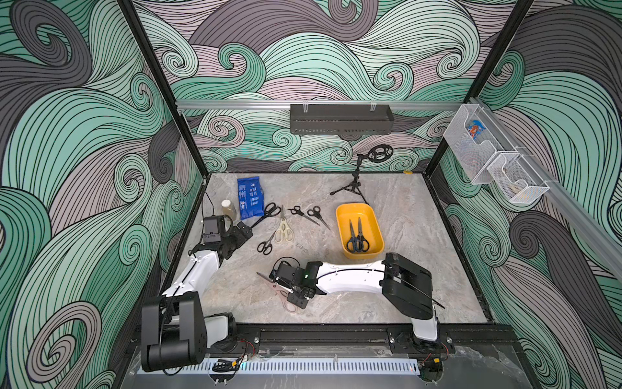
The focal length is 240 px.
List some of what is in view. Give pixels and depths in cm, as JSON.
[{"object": "black handled grey scissors", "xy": [266, 247], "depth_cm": 95.9}, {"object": "black scissors near packet", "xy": [270, 210], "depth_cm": 107.8}, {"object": "black mini tripod stand", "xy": [381, 153], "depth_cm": 92.0}]
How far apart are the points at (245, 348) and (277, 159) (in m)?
0.81
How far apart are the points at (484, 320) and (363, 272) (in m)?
0.60
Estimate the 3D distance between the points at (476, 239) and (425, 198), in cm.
27.4
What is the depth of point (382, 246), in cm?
89.7
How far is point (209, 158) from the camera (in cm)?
121.2
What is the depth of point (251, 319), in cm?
79.3
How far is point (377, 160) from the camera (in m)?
0.94
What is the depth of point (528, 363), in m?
0.71
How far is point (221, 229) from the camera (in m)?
0.72
